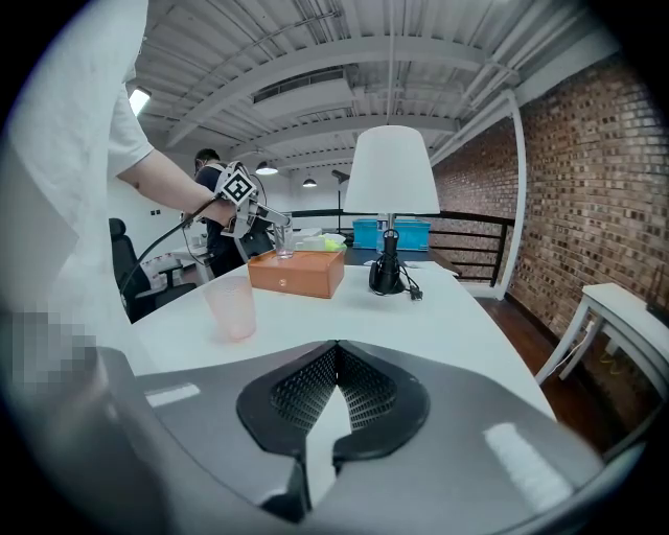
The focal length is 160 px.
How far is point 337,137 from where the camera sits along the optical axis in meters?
3.566

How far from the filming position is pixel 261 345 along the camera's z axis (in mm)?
228

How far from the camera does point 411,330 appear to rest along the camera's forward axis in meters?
0.250

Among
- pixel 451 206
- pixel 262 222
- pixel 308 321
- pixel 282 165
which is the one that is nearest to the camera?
pixel 308 321

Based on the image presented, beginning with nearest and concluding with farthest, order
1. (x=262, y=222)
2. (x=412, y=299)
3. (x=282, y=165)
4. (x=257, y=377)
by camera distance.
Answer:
1. (x=257, y=377)
2. (x=412, y=299)
3. (x=262, y=222)
4. (x=282, y=165)

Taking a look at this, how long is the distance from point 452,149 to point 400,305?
4.236 meters

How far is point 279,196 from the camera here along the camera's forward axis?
15.904ft

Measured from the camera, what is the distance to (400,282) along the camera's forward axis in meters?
0.387

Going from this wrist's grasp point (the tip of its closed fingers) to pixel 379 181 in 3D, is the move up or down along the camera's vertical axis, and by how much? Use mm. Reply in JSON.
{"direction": "up", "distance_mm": 197}

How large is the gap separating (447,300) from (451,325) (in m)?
0.095

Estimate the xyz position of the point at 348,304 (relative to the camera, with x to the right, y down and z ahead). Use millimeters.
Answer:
(26, 90, 340)

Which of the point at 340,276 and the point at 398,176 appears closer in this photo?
the point at 398,176

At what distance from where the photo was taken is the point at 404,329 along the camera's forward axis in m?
0.255

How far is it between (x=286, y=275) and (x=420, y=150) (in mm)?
390

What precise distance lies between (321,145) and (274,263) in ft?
16.518

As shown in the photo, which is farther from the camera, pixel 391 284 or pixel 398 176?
pixel 391 284

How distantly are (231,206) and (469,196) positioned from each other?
138.63 inches

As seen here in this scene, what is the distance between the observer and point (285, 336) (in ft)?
0.819

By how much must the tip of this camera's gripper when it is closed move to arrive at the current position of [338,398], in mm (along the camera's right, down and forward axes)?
(9, 105, 45)

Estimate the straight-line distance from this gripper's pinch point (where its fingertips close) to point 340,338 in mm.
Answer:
158

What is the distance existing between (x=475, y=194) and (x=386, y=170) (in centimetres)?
317.6

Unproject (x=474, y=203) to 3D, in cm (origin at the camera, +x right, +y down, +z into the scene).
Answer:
(243.5, -107.3, 217.3)

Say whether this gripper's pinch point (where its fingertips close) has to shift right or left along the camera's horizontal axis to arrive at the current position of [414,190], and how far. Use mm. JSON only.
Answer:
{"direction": "right", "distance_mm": 140}

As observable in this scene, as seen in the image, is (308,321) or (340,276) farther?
(340,276)

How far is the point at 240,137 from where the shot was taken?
288.7 centimetres

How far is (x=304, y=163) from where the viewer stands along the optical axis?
4579 millimetres

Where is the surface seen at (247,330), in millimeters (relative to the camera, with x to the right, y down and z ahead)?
(-152, 114, 236)
